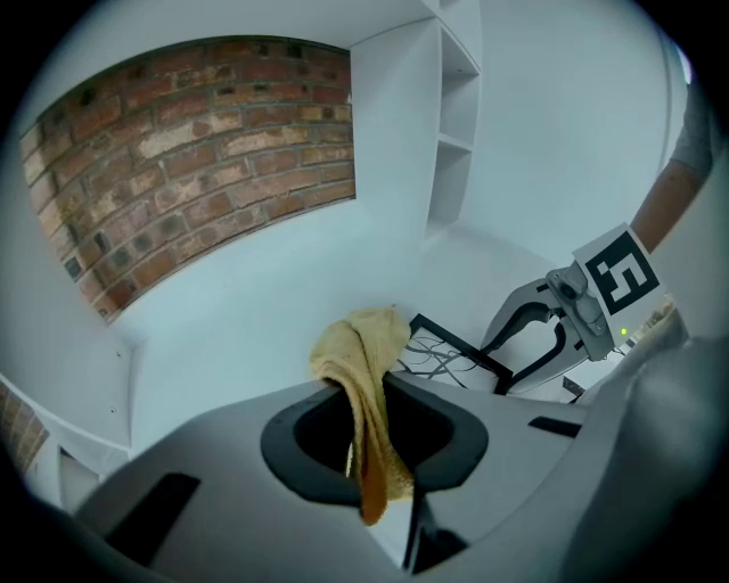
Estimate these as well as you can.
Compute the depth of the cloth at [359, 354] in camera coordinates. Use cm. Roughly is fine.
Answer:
10 centimeters from the camera.
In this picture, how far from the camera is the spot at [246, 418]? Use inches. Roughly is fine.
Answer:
Around 2 inches.
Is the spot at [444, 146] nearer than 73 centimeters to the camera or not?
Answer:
yes
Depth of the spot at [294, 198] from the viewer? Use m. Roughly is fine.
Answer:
It's about 0.42 meters away.
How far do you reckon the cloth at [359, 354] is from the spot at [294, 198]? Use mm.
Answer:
That's roughly 476 millimeters.
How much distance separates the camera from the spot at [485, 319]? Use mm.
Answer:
It's roughly 238 millimeters from the lens.
